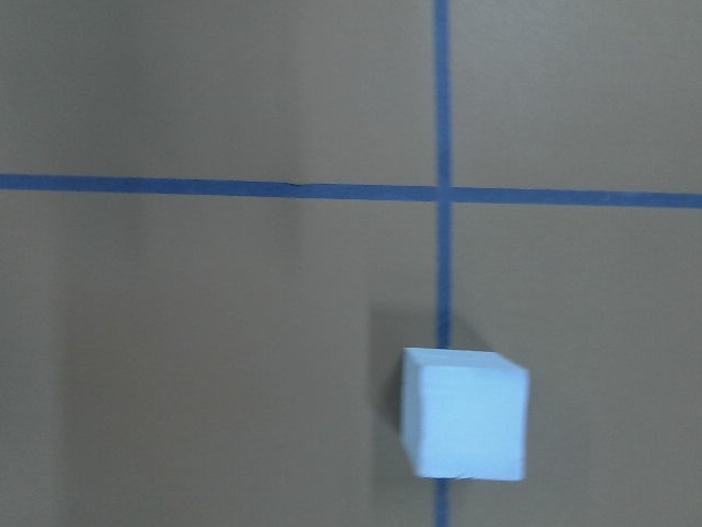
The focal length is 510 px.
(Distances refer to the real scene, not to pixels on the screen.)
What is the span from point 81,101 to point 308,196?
16.2 centimetres

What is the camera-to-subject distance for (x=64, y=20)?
337 millimetres

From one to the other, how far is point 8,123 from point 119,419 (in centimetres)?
20.9

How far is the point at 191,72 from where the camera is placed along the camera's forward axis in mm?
339

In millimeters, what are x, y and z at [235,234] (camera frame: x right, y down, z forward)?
(-77, -20, 342)

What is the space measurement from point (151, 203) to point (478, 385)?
0.776 ft

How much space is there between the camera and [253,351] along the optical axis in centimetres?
34.4

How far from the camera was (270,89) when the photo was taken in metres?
0.34

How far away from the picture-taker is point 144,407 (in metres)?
0.34

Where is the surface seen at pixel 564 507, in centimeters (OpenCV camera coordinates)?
(14.5, 16.7, 34.9)

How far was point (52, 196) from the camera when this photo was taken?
33.9 cm

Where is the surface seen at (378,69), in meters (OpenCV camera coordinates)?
(0.018, -0.129, 0.341)

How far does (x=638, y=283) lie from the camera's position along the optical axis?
347mm

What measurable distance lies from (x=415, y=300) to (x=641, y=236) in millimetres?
159

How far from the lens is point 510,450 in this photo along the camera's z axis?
280 mm

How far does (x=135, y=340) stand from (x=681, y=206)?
37.8cm

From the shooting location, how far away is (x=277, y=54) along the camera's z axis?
1.114ft

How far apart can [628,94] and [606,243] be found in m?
0.10
